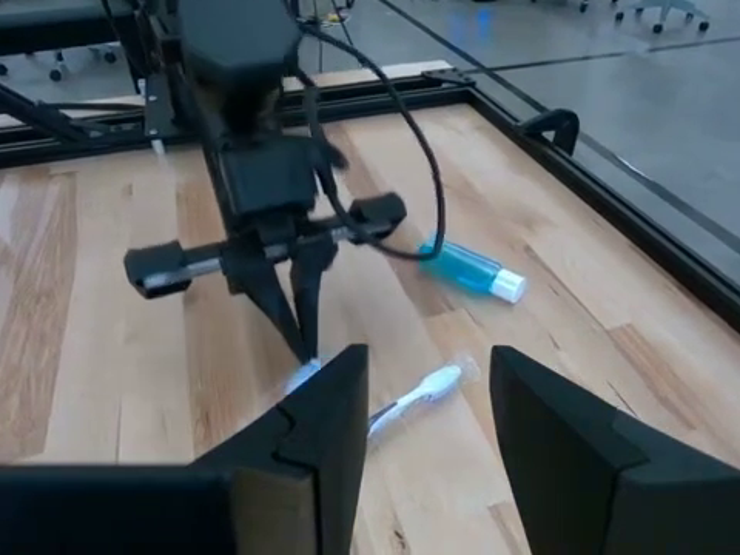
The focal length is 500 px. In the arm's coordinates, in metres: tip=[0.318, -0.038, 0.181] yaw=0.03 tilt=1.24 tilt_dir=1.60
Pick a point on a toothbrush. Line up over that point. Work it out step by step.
Toothbrush: pixel (438, 384)
Spot straight below the gripper: below the image
Gap right in the image ≈ 0.025 m
Gap up in the image ≈ 0.138 m
Image right, in the arm's axes = (cos(yaw), sin(yaw)) = (cos(0.03), sin(0.03)) = (1.000, 0.030)
Image up, in the arm's axes = (-sin(yaw), cos(yaw)) = (-0.030, 1.000)
Move = gap right × image right + gap up × image up = 0.025 × (1.000, 0.030) + 0.138 × (-0.030, 1.000) = (0.021, 0.139) m
Target = tip + move = (0.318, -0.038) + (0.021, 0.139) = (0.339, 0.101) m
Distance to move = √(0.021² + 0.139²) = 0.141 m
Lined up before the move (within 0.02 m)? 0.141 ≥ 0.02, so no
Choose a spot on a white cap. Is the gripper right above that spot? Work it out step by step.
White cap: pixel (507, 290)
Spot straight below the gripper: below the image
Gap right in the image ≈ 0.087 m
Gap up in the image ≈ 0.230 m
Image right, in the arm's axes = (cos(yaw), sin(yaw)) = (cos(0.03), sin(0.03)) = (1.000, 0.030)
Image up, in the arm's axes = (-sin(yaw), cos(yaw)) = (-0.030, 1.000)
Move = gap right × image right + gap up × image up = 0.087 × (1.000, 0.030) + 0.230 × (-0.030, 1.000) = (0.080, 0.233) m
Target = tip + move = (0.318, -0.038) + (0.080, 0.233) = (0.398, 0.195) m
Distance to move = √(0.080² + 0.233²) = 0.246 m
Lined up (within 0.02 m)? 0.246 ≥ 0.02, so no
